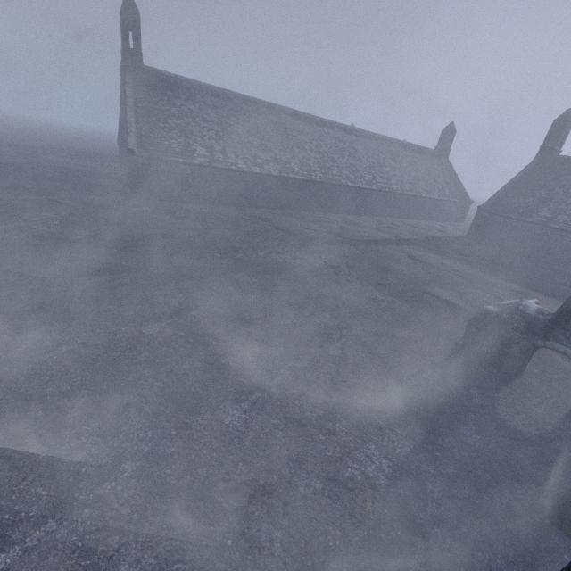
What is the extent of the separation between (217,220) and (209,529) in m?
16.9

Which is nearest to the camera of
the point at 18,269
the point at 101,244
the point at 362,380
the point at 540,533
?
the point at 540,533

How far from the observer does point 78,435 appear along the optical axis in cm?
442

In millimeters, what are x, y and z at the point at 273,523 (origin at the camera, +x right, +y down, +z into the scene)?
(-160, 3165, 3801)

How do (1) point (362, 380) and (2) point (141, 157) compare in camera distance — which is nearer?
(1) point (362, 380)

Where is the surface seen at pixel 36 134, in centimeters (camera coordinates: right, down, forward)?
(-5448, -3304, 6238)

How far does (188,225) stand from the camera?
1636cm

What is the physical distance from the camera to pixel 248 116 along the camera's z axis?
26.2m

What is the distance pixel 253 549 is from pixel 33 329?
641 cm

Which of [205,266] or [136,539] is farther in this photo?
[205,266]

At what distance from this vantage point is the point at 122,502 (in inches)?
147

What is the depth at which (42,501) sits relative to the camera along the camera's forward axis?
11.8 ft

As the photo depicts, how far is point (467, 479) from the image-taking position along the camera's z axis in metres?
4.84

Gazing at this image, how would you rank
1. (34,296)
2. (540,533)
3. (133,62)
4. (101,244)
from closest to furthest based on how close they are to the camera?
(540,533), (34,296), (101,244), (133,62)

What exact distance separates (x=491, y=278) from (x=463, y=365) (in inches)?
456

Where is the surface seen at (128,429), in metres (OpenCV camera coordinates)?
(-2.55, 2.35, 4.65)

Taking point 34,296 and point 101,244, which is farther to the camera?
point 101,244

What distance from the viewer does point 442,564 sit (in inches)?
146

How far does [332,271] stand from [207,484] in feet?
34.0

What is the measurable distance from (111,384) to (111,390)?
0.16m

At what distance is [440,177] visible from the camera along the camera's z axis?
132 feet

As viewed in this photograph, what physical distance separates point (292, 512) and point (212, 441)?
1603mm

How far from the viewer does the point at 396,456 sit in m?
5.02
